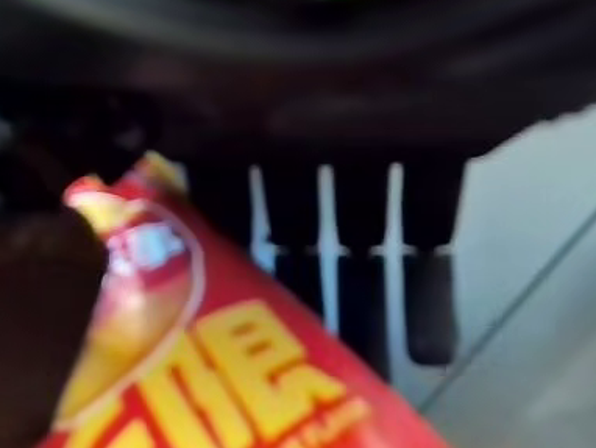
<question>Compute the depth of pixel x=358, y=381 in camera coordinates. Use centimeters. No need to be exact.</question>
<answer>7 cm</answer>
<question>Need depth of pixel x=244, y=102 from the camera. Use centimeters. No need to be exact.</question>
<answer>6 cm</answer>
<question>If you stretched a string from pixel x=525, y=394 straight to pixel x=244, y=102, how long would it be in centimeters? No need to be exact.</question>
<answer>20 cm</answer>
